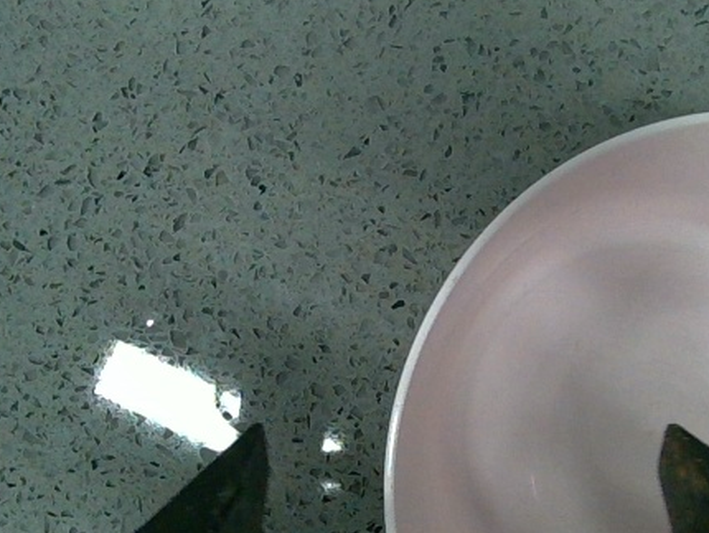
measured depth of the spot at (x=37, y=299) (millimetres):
146
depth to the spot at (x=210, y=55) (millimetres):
150
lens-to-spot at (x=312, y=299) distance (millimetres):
144
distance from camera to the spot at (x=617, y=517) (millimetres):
136
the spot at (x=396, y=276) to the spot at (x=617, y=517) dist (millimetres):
71
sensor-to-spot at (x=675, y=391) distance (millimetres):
136
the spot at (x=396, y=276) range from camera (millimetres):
143
